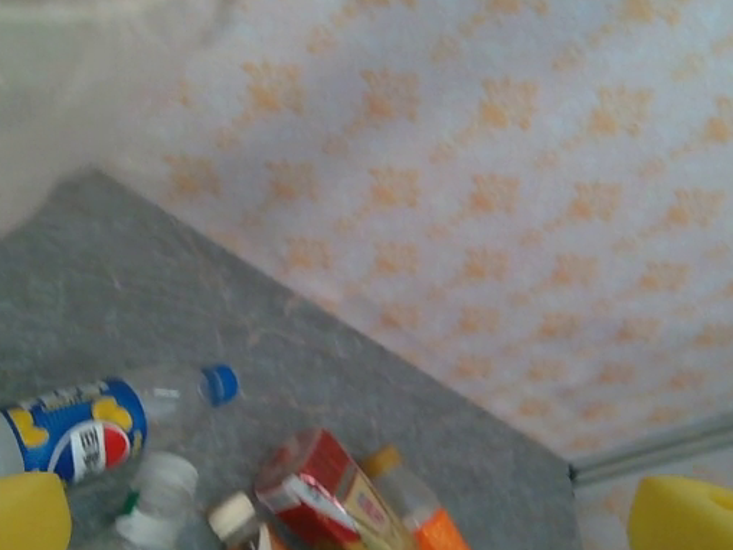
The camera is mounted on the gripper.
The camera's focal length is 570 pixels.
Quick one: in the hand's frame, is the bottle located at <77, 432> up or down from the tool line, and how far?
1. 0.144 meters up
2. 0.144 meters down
2
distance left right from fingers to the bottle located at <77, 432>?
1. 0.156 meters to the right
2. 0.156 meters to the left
2
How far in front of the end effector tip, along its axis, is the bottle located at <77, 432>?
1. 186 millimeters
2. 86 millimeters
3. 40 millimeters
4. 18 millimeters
1
